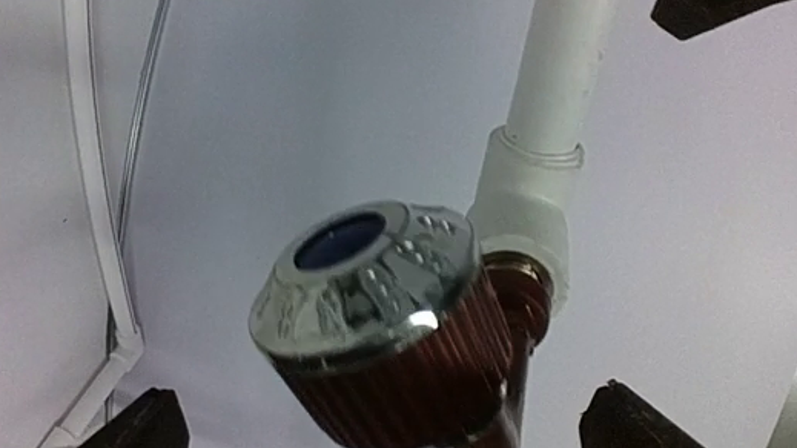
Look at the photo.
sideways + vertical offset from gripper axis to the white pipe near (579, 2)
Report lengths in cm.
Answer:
right 5.5 centimetres and up 6.4 centimetres
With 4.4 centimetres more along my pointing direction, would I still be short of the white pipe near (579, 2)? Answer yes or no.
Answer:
yes
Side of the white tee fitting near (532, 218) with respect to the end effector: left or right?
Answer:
right
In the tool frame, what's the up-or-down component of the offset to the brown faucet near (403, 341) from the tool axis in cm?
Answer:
up 3.7 centimetres
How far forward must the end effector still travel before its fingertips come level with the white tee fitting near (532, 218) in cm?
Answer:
7.3 centimetres
